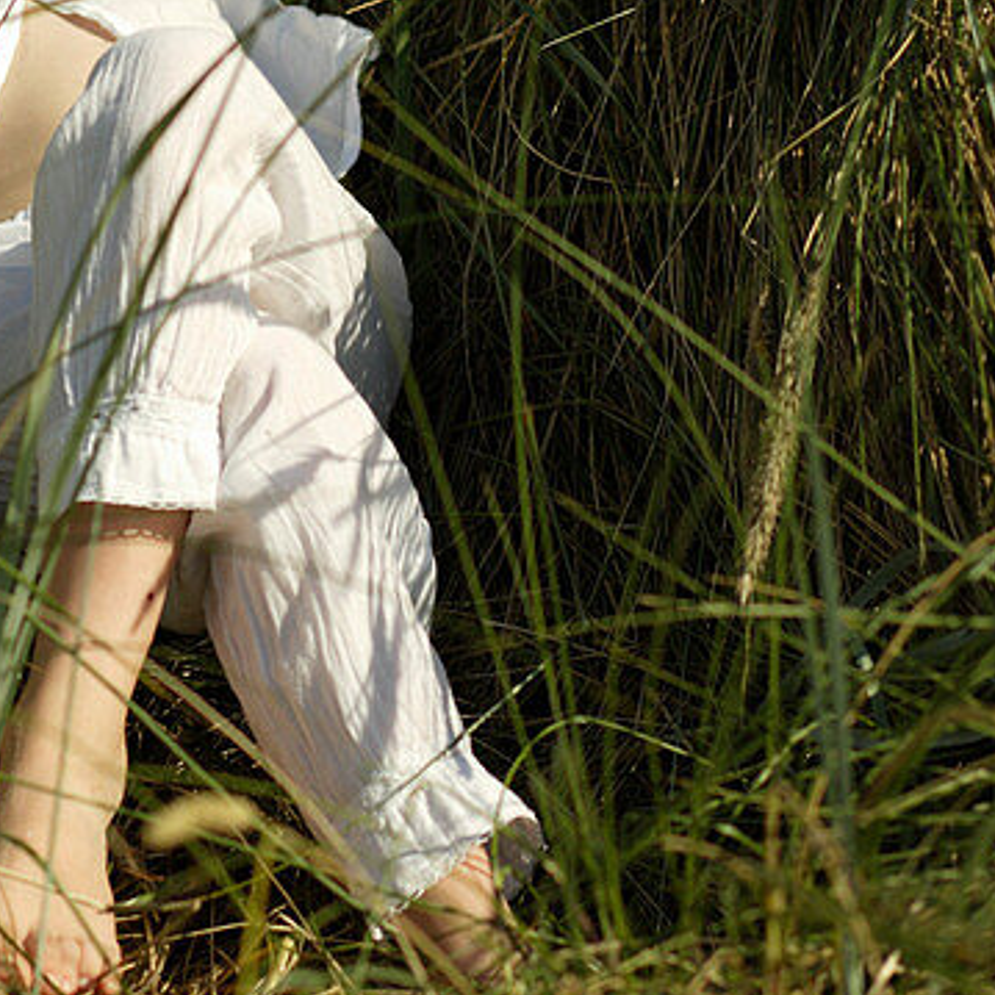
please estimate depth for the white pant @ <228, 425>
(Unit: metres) Roughly 2.122 metres from the viewpoint.
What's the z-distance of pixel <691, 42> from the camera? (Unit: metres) It's 2.206 metres away.
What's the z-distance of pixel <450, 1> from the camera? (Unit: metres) It's about 2.395 metres away.
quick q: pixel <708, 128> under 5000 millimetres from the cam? yes
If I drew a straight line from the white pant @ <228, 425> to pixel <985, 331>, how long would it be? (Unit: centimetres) My estimate is 44.3 centimetres.
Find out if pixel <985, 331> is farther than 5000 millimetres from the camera no
